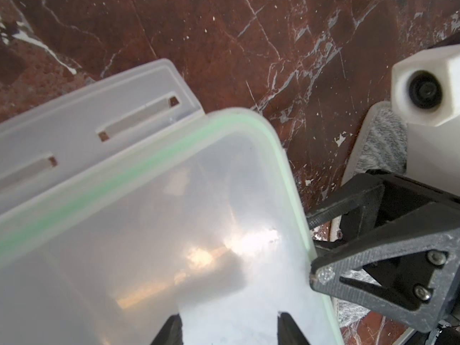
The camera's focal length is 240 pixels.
the grey cloth at 379,151 offset from the gripper tips along pointing direction: 17 centimetres.
the grey cloth at 379,151 left-right relation to gripper: Right.
Image up/down needed from the gripper's centerline for the grey cloth at 379,151: Up.
